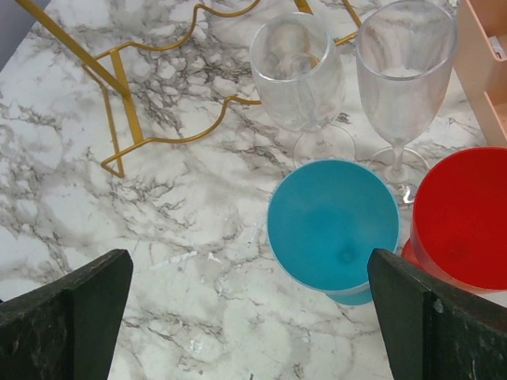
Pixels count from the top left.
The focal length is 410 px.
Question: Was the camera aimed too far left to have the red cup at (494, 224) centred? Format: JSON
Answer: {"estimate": "yes"}

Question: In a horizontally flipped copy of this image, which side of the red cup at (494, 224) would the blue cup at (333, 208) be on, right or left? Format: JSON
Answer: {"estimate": "right"}

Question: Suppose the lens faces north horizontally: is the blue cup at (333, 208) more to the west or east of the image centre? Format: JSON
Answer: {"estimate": "east"}

